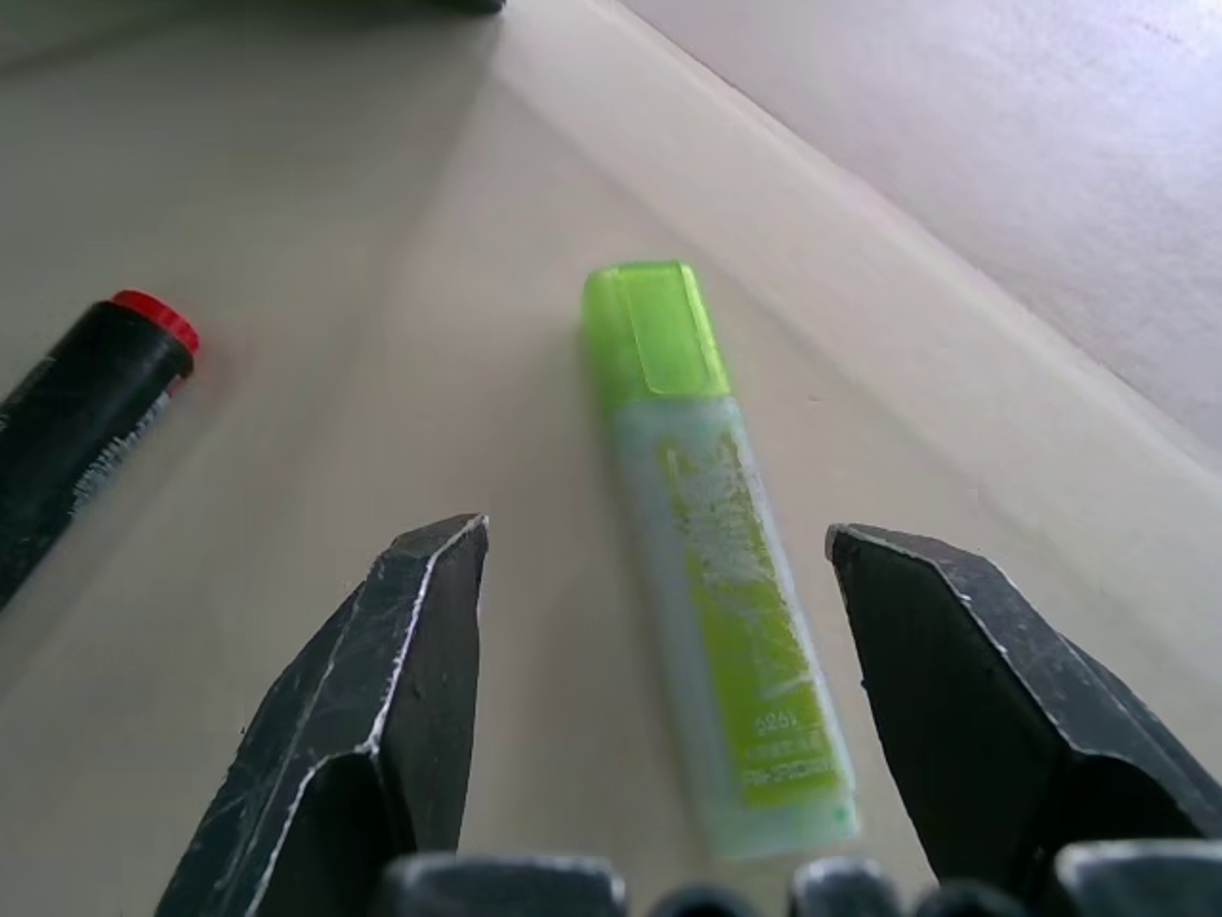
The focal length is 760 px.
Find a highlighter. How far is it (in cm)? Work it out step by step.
Pixel: (716, 574)
Edge pixels: (648, 261), (787, 853)
Apparent size = sqrt((787 - 648)^2 + (853 - 261)^2) = 608 px
Physical size: about 10.5 cm
Depth = focal length * physical size / apparent size = 760 * 10.5 / 608 = 13.1 cm
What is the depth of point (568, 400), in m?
0.148
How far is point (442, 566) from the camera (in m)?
0.079
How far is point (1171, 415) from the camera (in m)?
0.165
